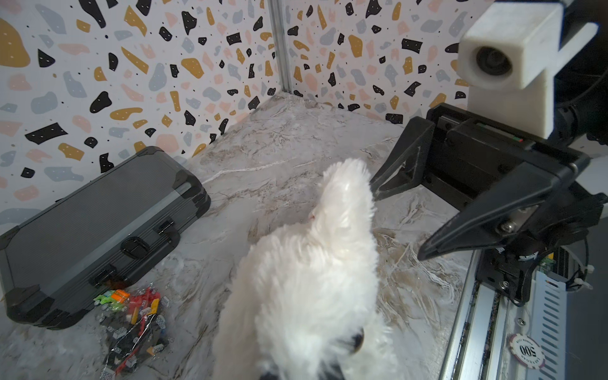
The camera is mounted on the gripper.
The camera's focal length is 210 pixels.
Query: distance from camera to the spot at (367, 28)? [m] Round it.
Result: roughly 0.61 m
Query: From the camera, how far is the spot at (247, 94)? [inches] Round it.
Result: roughly 30 in
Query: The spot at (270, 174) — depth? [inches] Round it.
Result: roughly 22 in
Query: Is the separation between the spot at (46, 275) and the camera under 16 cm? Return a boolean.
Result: false
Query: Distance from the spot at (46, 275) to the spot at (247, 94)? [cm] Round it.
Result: roughly 66 cm
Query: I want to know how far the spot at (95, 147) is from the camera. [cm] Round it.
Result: roughly 48 cm
